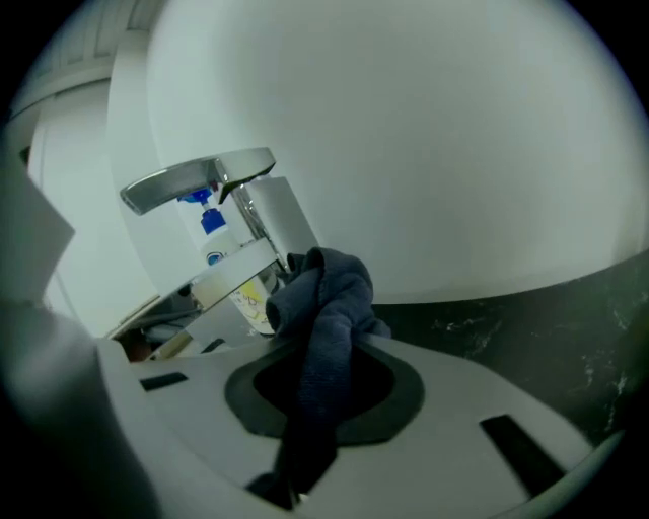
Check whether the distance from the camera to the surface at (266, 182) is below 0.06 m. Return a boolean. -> false
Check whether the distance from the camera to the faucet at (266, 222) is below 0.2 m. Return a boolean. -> true
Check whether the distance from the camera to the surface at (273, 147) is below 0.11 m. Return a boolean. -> false
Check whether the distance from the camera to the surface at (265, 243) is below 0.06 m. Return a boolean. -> false
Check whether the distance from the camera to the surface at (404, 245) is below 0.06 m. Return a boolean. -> false
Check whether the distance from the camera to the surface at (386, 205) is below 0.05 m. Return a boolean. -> false
